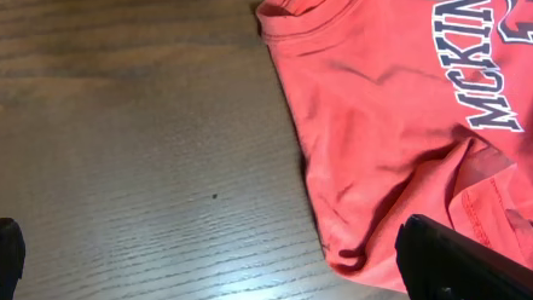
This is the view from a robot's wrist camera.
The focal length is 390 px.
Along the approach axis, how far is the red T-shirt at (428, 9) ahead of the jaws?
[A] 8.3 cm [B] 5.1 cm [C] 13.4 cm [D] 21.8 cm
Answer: D
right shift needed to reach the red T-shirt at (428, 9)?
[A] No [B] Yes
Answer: B
